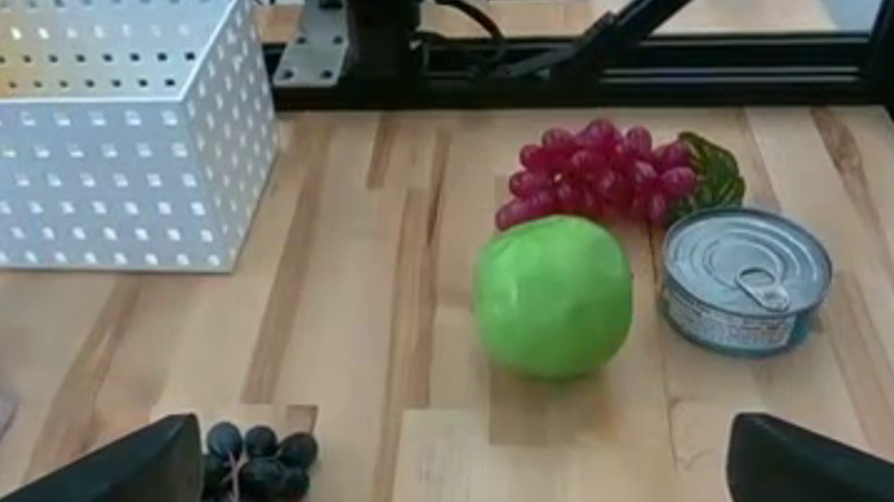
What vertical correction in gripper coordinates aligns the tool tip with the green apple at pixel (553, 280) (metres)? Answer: down 0.063
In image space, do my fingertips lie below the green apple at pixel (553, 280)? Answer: Yes.
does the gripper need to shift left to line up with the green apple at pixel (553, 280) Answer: No.
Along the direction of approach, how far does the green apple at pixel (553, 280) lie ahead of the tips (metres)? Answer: 0.260
